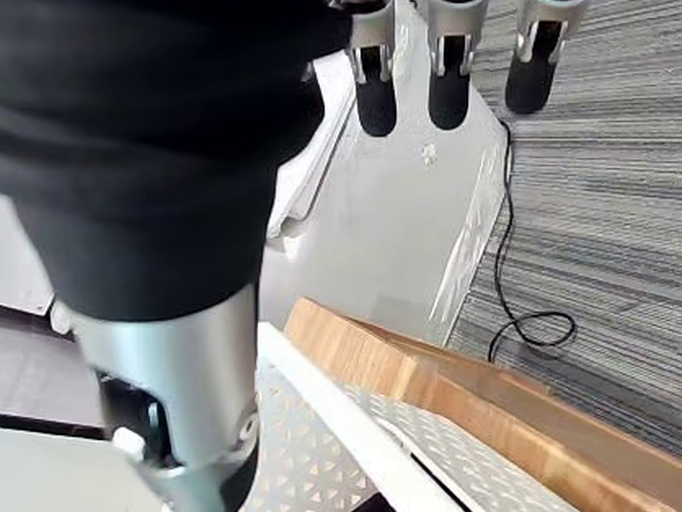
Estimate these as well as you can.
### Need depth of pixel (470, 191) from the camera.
90.5 centimeters

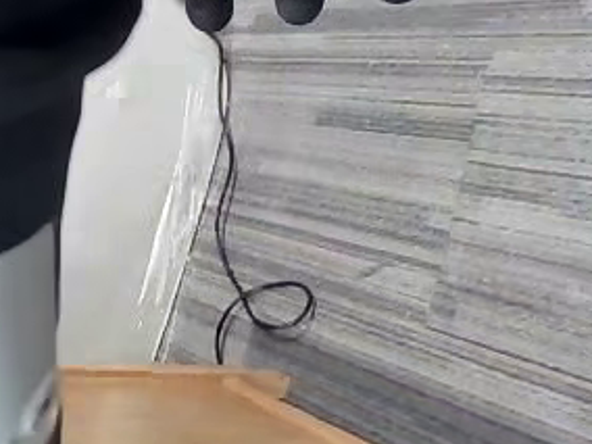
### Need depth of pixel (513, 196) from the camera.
71.9 centimeters

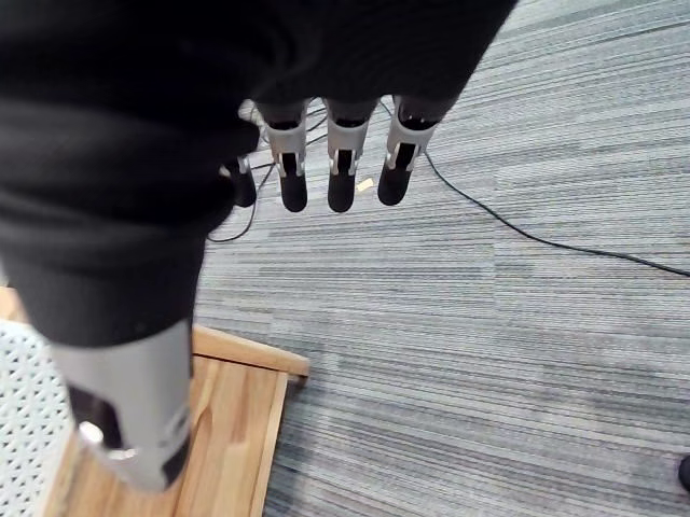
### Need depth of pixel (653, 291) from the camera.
48.4 centimeters

